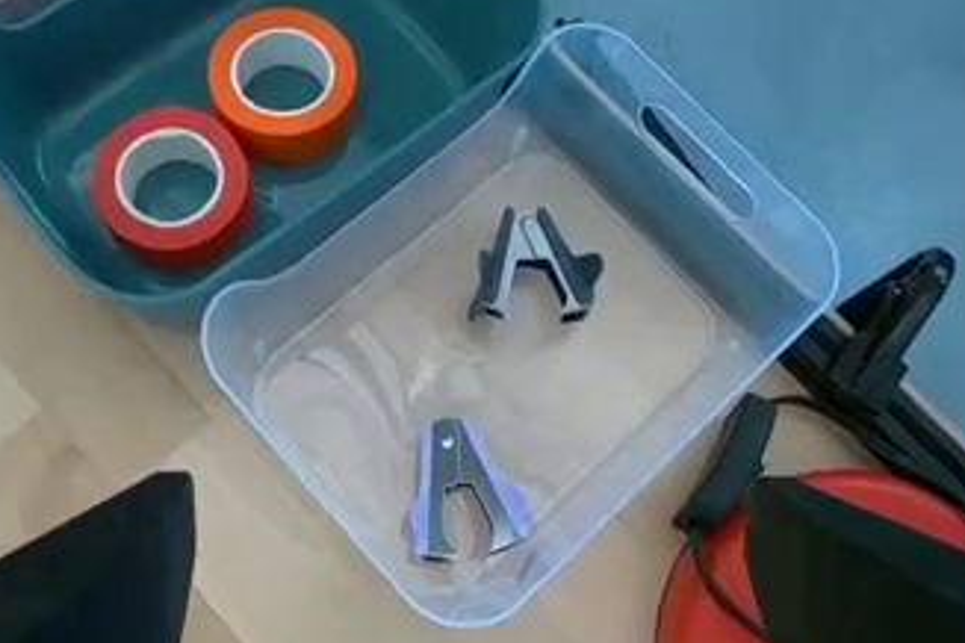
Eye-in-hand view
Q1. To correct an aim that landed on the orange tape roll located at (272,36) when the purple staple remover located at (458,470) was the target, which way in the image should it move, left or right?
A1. Right

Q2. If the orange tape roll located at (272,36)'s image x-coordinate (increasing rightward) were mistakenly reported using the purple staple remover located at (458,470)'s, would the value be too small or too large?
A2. Too large

